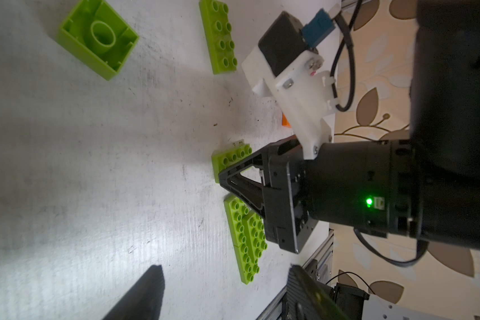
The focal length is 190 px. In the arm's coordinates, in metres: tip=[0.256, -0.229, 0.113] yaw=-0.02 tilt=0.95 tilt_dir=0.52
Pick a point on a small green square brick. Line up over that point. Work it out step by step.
Small green square brick: at (96, 38)
Going straight down, the gripper lands at: (137, 230)
Offset right in the image ≈ -0.030 m
Offset up in the image ≈ 0.124 m
Image right, in the arm's axes = (cos(yaw), sin(yaw)) = (cos(-0.02), sin(-0.02)) = (1.000, -0.020)
Image up, in the arm's axes = (-sin(yaw), cos(yaw)) = (0.020, 1.000)
Move = offset right * image right + offset up * image up = -0.030 * (1.000, -0.020) + 0.124 * (0.020, 1.000) = (-0.028, 0.125) m
Goal = tip + move = (0.256, -0.229) + (-0.028, 0.125) = (0.228, -0.104) m
Distance to move = sqrt((-0.028)^2 + 0.125^2) = 0.128 m
Lined up to begin with (within 0.02 m)? 0.128 >= 0.02, so no
